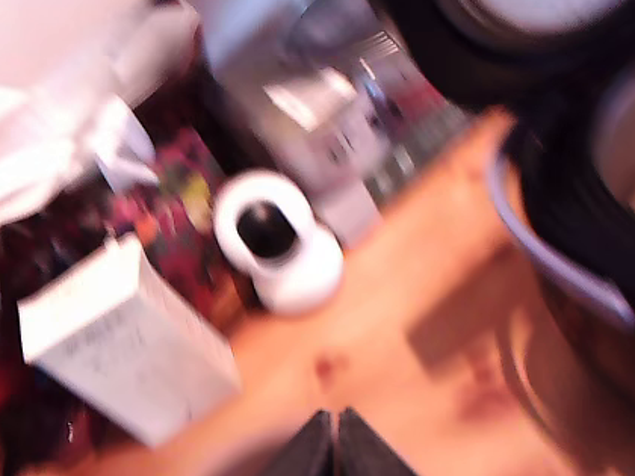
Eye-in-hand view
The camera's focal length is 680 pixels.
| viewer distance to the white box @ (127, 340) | 455 mm |
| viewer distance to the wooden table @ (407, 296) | 547 mm |
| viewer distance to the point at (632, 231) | 298 mm |
